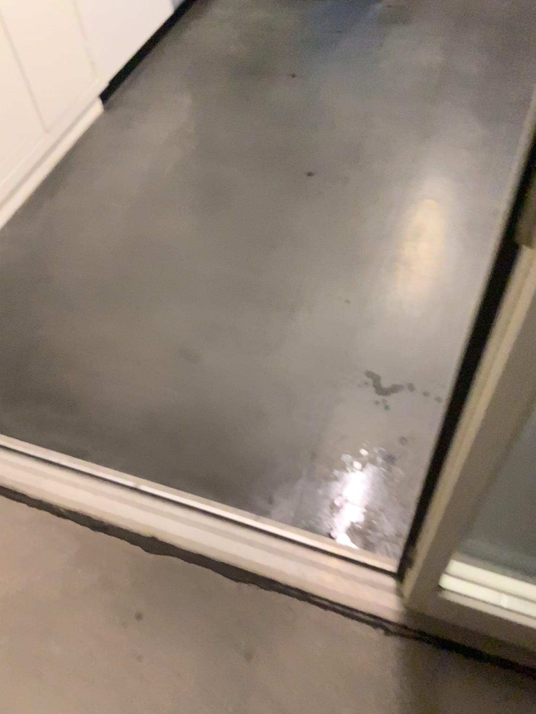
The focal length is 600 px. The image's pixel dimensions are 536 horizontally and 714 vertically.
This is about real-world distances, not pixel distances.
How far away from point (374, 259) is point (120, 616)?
1109mm

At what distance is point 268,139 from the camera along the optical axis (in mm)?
2088

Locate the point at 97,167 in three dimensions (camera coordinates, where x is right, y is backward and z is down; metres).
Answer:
(-0.58, -2.07, -0.63)

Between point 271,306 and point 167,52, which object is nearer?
point 271,306

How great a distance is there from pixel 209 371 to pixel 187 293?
283 mm

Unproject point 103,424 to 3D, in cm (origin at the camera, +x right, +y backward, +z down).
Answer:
(-39, -142, 18)

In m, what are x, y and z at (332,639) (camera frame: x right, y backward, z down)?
(0.12, -1.08, 0.52)

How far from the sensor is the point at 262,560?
1157mm

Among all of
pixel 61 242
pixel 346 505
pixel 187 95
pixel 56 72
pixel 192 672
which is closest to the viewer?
pixel 192 672

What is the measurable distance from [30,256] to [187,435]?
0.83m

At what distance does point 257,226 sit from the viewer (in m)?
1.81

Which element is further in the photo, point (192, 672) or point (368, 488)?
point (368, 488)

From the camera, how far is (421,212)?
70.9 inches

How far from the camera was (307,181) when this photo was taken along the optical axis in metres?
1.93

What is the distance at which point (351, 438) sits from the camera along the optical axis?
1.35 m

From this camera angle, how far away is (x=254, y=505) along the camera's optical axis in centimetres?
127

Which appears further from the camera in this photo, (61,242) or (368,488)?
(61,242)

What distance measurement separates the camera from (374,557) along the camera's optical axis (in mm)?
1157

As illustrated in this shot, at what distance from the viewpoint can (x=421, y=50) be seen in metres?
2.38

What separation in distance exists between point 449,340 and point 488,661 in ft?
2.43

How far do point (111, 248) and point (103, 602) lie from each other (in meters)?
1.04

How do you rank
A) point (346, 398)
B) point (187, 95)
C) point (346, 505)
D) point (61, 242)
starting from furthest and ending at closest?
point (187, 95) → point (61, 242) → point (346, 398) → point (346, 505)

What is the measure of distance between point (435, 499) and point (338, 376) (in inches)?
24.9
